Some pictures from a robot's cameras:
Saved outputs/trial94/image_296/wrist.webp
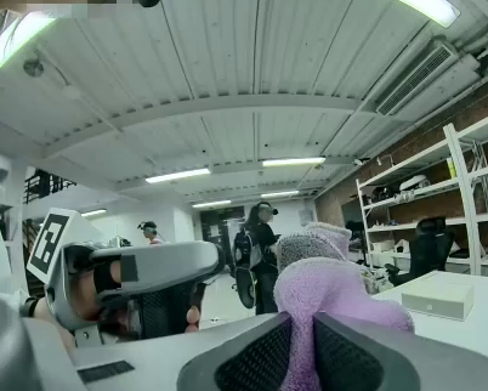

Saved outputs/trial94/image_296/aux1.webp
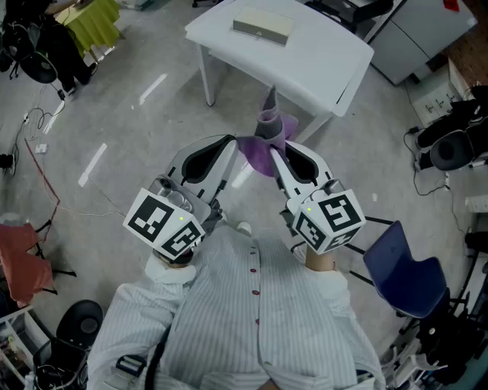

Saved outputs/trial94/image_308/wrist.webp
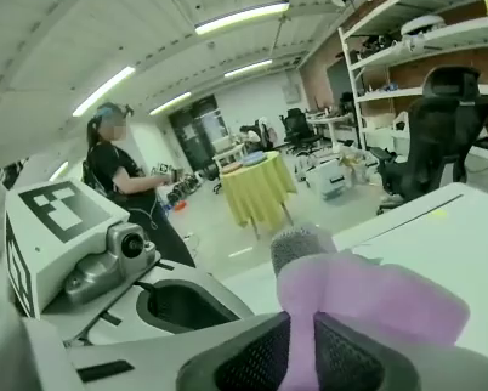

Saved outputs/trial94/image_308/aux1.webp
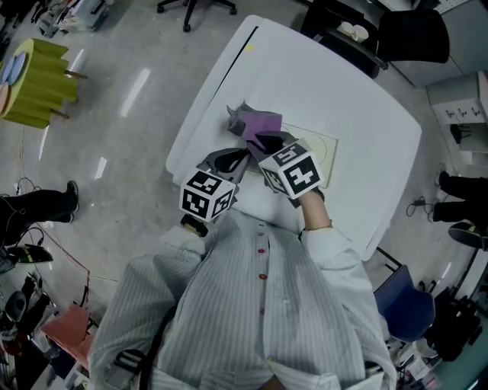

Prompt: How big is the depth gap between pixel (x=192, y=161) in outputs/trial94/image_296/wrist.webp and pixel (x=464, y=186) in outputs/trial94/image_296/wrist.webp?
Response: 322 centimetres

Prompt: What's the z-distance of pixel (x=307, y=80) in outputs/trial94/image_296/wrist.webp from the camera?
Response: 204 centimetres

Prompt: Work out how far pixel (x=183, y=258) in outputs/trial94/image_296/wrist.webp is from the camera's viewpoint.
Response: 14 centimetres

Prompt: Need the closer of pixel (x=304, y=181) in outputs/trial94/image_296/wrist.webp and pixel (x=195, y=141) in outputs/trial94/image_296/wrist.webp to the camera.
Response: pixel (x=195, y=141) in outputs/trial94/image_296/wrist.webp

